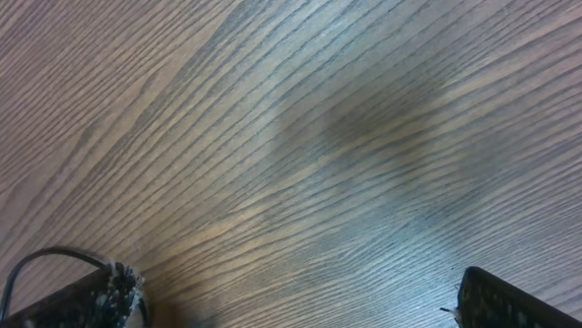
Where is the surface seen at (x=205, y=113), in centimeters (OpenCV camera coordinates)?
(-6.4, -3.8, 25.0)

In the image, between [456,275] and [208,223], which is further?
[208,223]

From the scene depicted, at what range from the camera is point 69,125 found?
277mm

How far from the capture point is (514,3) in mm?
192

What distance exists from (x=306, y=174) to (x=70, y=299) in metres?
0.185

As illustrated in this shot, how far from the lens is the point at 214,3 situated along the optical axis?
228mm

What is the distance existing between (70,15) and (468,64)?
289mm

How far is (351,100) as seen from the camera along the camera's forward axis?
0.742 ft

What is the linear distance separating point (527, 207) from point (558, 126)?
0.057 meters

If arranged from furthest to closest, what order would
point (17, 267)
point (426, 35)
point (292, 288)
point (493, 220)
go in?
1. point (17, 267)
2. point (292, 288)
3. point (493, 220)
4. point (426, 35)

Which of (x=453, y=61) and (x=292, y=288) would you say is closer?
(x=453, y=61)

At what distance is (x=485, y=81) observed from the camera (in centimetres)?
20.6

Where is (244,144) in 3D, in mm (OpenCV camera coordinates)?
(-35, -15, 250)

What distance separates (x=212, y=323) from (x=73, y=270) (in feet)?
0.469

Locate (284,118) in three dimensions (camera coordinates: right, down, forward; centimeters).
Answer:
(-0.4, -3.3, 23.9)

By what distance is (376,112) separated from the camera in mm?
225

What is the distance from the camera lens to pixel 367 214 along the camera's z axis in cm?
24.5

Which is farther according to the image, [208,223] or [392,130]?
[208,223]

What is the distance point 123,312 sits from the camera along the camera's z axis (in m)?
0.093

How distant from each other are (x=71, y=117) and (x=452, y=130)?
11.62 inches

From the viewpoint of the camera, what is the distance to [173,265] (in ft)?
0.958

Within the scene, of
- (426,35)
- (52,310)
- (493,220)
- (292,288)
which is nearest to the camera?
(52,310)

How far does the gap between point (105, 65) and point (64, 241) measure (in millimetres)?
170
